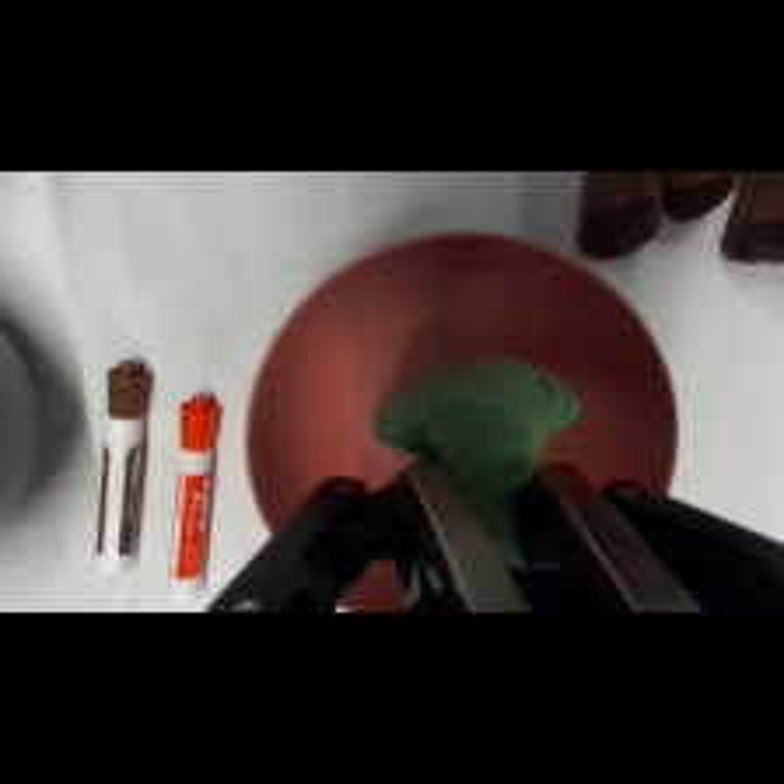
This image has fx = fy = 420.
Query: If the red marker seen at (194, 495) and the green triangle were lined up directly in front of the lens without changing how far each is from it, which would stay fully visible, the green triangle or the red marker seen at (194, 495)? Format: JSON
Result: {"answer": "the green triangle"}
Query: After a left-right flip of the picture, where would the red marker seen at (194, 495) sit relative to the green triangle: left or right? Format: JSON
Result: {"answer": "right"}
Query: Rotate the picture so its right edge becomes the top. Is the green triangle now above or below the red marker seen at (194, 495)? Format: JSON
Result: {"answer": "above"}
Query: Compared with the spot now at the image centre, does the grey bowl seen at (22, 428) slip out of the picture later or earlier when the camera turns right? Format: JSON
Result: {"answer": "earlier"}
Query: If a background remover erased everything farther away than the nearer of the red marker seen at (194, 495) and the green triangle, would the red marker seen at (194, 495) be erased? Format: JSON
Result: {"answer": "yes"}
